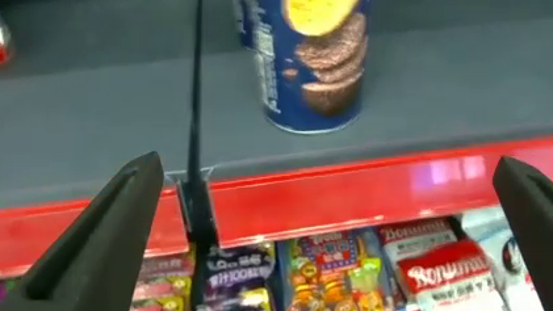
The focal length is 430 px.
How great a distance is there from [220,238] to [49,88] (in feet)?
0.625

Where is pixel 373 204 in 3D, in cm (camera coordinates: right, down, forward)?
(5.8, 2.9, 25.1)

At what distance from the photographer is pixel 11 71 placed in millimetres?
362

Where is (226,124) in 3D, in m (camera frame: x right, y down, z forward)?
(-0.032, -0.019, 0.282)

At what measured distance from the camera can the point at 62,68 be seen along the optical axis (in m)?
0.358

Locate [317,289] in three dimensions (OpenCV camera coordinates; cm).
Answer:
(5.8, 19.2, 59.8)

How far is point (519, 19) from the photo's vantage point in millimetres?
368

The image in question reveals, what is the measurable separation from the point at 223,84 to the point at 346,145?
0.368 feet

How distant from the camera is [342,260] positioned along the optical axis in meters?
0.628

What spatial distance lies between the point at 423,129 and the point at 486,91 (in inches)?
2.58

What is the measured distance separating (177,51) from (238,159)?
0.152 meters

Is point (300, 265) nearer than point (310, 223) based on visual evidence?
No

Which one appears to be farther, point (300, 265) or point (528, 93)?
point (300, 265)

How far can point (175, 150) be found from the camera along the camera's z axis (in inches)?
10.49

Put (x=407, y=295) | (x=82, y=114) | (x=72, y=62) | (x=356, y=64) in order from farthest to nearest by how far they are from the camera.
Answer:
(x=407, y=295) > (x=72, y=62) > (x=82, y=114) > (x=356, y=64)

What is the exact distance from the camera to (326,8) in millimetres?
217

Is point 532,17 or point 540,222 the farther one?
point 532,17

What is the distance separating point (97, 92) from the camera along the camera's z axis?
0.326 metres

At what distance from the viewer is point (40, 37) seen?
40.2cm

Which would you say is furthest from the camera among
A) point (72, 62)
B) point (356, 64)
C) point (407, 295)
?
point (407, 295)

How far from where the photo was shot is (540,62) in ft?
1.025

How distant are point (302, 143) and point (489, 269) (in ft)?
1.520

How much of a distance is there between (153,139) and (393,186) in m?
0.151
